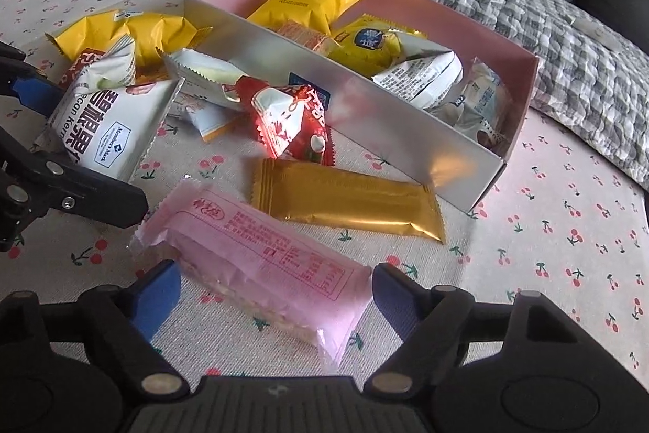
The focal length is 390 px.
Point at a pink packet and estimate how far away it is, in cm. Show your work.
Pixel: (277, 273)
Endpoints: (162, 202), (359, 320)
Span in the image = √((359 − 162)² + (320 − 202)²) = 230 px
Actual span ≈ 9.2 cm
Distance = focal length × actual span / span in the image = 390 × 9.2 / 230 = 15.6 cm
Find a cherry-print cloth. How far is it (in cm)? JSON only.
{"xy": [560, 226], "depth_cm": 21.4}
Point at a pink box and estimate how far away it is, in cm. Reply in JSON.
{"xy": [388, 127], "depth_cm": 21.8}
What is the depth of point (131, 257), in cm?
16.1
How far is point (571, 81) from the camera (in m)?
0.296
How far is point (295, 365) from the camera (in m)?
0.139
